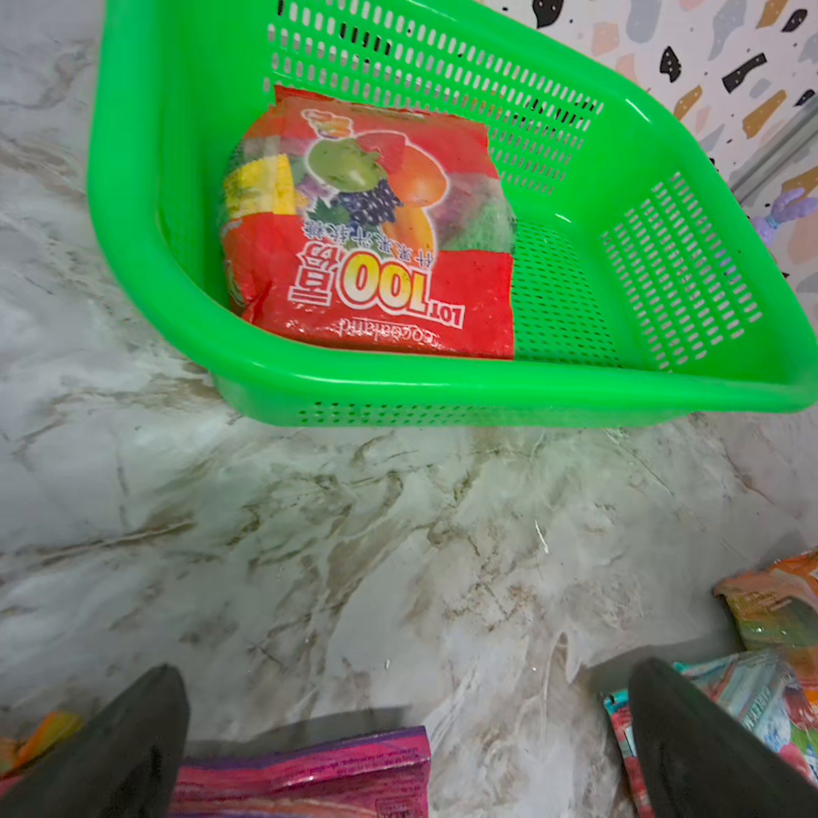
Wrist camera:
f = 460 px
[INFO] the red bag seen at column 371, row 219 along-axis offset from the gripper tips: 6.5in.
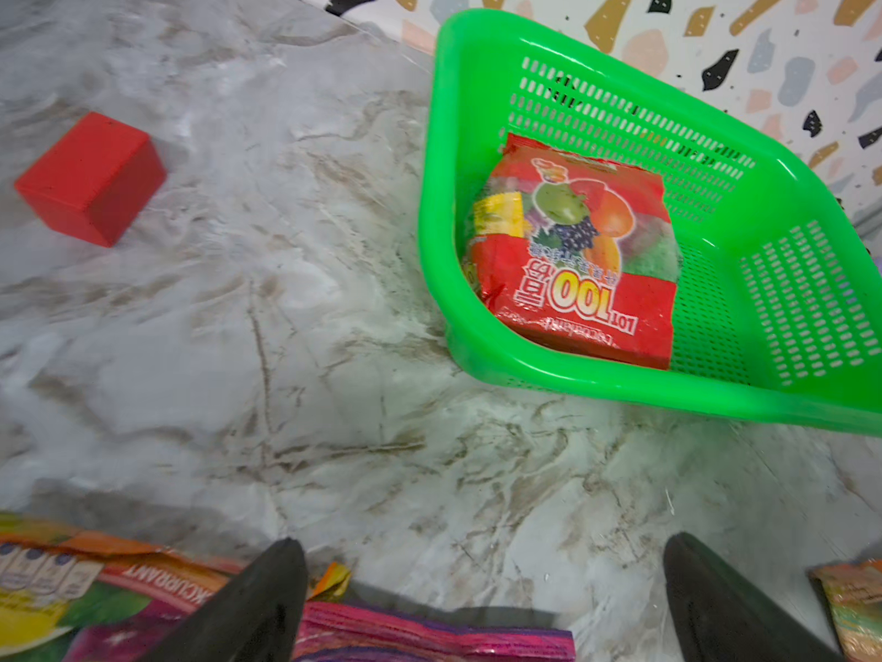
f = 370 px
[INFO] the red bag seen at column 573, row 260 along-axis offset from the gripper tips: 6.4in.
